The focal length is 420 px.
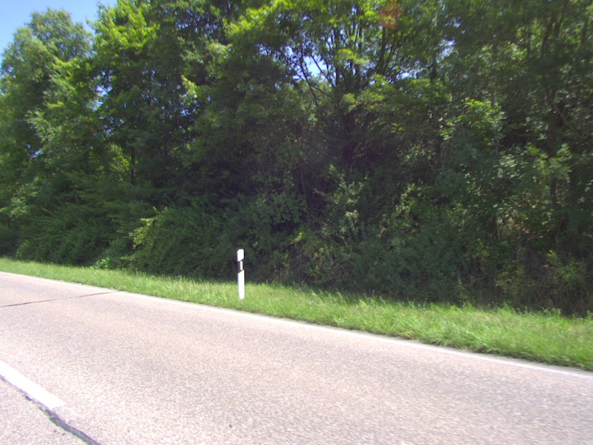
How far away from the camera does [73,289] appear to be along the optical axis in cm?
1190

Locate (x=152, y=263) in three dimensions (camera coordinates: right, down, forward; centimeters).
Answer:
(-557, 153, 1604)

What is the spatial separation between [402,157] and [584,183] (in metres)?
7.21

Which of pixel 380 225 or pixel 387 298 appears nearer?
pixel 387 298

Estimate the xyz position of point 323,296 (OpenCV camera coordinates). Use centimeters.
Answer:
(62, 167, 969)

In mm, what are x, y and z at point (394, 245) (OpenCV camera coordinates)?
(2649, 622, 11368)

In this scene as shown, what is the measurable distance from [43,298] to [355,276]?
7.97 metres

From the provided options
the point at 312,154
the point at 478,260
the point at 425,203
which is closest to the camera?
the point at 478,260

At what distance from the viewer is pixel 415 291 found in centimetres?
1038

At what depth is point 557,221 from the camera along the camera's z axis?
31.3ft

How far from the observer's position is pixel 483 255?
10849mm

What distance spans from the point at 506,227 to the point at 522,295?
274cm

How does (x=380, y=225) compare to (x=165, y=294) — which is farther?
(x=380, y=225)

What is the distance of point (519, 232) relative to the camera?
10014mm

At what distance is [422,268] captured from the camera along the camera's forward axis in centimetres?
1075

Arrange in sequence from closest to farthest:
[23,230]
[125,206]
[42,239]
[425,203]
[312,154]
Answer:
[425,203], [312,154], [125,206], [42,239], [23,230]

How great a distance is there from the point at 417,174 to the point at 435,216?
3.08 m

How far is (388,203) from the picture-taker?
12.7m

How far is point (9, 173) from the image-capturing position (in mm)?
28758

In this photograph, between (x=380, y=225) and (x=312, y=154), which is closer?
(x=380, y=225)

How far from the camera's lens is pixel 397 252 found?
36.2ft

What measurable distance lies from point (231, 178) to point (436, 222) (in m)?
10.7

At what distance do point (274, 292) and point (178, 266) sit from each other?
6221 mm
